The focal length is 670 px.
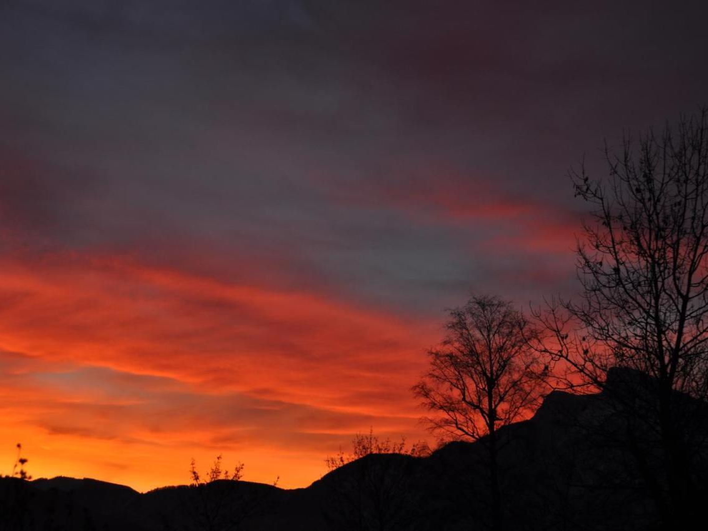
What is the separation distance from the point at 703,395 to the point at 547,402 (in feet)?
16.9

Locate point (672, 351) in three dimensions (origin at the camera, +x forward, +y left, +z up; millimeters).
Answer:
(15659, -7385, -1996)

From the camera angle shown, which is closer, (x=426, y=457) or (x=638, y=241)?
(x=638, y=241)

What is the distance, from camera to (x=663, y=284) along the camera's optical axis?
16.0 metres

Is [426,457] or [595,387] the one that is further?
[426,457]

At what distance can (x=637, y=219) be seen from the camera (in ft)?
54.2

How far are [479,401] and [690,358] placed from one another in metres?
17.2

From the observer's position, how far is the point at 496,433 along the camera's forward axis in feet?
106

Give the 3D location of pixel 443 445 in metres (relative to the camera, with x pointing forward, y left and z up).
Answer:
(32.86, -4.42, -8.82)

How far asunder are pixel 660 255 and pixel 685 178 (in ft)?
6.33

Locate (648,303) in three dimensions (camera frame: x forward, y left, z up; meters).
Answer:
(16.04, -7.01, -0.92)

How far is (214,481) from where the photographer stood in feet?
144

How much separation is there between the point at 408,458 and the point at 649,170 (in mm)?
33113

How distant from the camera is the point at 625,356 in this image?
16321mm

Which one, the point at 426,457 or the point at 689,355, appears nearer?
the point at 689,355

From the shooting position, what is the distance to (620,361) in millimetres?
16397

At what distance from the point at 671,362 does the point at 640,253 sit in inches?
105

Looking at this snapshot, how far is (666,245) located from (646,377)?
3.19 metres

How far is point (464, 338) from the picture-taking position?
108 ft

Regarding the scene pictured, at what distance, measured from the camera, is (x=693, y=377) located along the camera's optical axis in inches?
644

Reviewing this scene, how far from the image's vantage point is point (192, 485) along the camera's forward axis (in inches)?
1711
